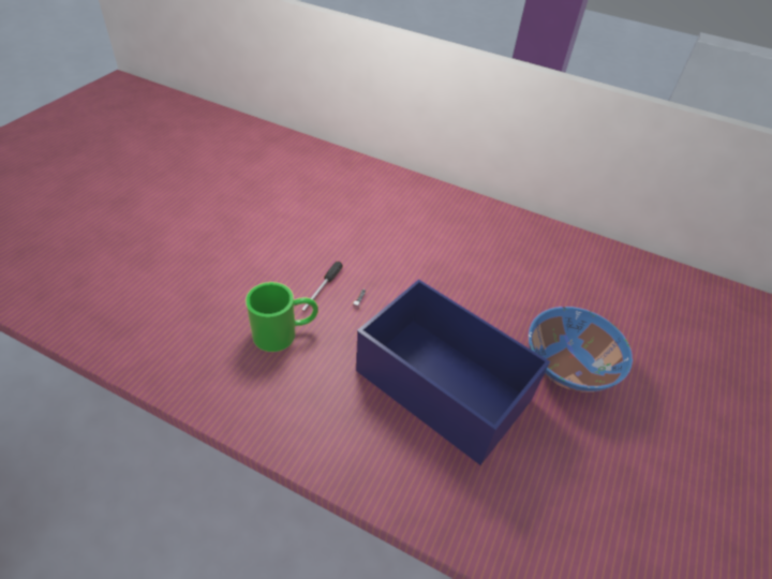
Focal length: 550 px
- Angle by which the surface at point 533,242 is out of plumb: 90°
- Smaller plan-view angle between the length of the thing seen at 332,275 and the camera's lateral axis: 65°
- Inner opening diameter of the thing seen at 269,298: 6.1 centimetres
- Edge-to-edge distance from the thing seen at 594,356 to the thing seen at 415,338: 1.4 centimetres
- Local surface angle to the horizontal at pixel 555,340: 46°
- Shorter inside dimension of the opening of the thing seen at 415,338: 13.4 centimetres
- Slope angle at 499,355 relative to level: 90°
